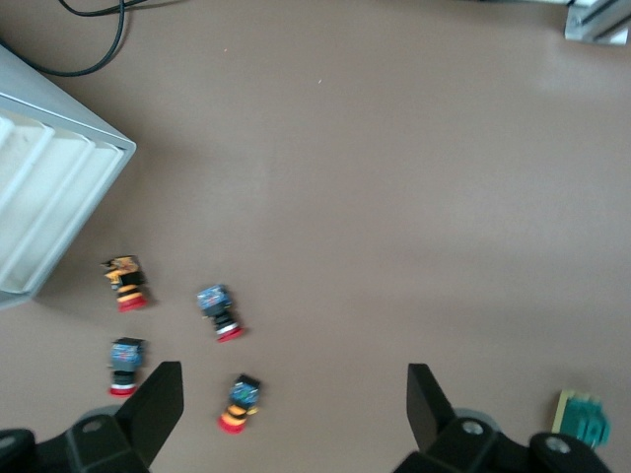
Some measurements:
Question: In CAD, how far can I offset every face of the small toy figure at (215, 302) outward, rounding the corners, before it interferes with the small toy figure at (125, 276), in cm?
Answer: 6.6 cm

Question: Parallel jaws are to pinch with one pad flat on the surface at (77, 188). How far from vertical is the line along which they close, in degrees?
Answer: 87 deg

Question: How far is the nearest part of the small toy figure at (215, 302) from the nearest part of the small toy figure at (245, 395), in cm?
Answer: 5.5 cm

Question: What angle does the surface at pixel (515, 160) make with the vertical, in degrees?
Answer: 90 deg

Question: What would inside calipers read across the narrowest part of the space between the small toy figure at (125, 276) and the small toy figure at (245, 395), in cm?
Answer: 16.5 cm

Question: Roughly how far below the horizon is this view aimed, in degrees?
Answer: 86 deg

